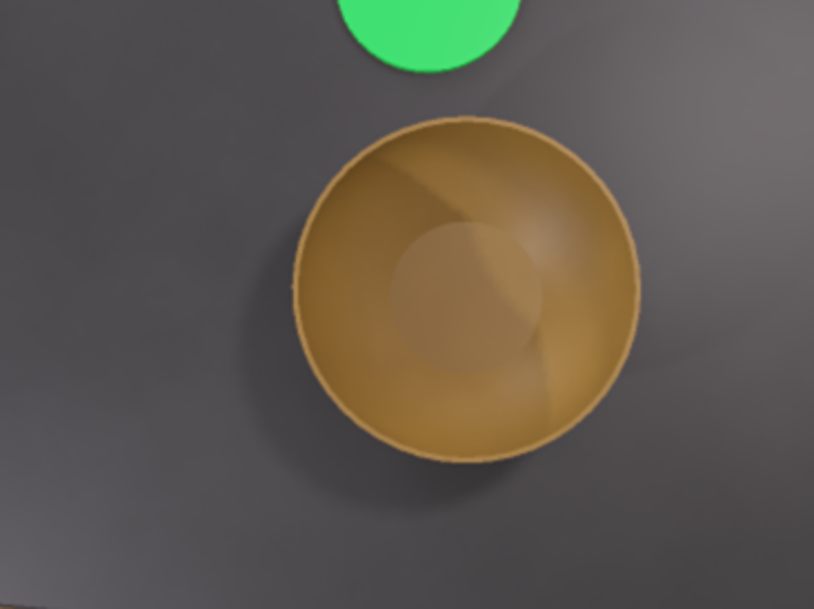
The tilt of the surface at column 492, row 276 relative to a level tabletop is 0°.
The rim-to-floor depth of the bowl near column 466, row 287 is 49 mm.
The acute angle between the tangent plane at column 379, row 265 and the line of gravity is 52°.
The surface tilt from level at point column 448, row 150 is 60°.
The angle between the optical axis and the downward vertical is 5°.
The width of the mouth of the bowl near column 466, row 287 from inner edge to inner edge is 138 mm.
